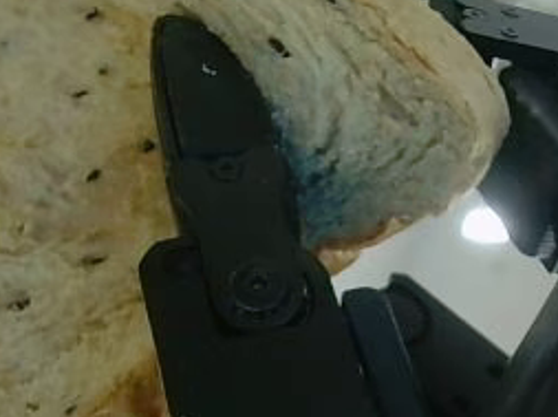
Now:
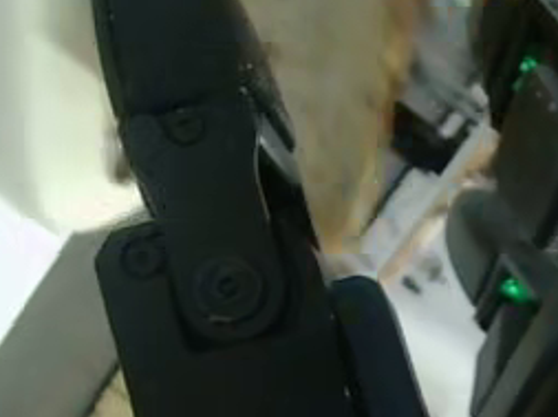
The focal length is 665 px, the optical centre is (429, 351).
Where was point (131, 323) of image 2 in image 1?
on the gripper
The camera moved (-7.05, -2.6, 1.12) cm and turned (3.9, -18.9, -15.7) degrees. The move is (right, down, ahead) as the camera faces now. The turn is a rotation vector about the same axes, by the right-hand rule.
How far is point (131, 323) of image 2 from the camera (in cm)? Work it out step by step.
Same point in image 1: it moves with the camera, so can't triangulate
Depth ≈ 7.6 cm
